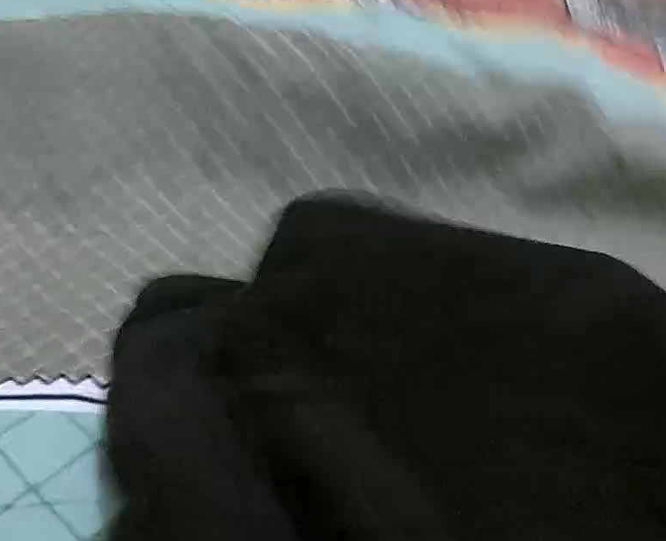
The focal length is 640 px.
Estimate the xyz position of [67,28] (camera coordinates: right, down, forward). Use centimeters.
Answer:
(-13.6, -13.6, 31.1)

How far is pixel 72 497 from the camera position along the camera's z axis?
0.538ft

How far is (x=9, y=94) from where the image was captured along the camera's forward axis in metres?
0.293

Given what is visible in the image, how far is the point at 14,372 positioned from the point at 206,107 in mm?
164

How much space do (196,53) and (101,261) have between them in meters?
0.123

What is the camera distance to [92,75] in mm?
303

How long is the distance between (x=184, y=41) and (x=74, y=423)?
21.0 centimetres

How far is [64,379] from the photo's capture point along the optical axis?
205mm

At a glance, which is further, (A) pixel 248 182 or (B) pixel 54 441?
(A) pixel 248 182

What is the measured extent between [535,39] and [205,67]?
0.223 meters

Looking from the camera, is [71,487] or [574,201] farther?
[574,201]

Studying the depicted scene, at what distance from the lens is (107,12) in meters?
0.321

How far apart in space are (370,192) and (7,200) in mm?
175

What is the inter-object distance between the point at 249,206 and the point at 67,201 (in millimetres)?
85

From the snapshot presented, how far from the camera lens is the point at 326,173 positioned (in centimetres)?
32.0

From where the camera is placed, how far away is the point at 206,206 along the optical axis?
299 mm

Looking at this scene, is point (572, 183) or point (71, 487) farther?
point (572, 183)

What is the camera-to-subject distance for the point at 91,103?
29.9 centimetres

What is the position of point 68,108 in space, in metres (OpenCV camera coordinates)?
(-0.127, -0.085, 0.296)

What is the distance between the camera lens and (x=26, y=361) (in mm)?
209

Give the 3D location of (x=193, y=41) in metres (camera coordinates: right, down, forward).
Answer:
(-0.069, -0.121, 0.316)
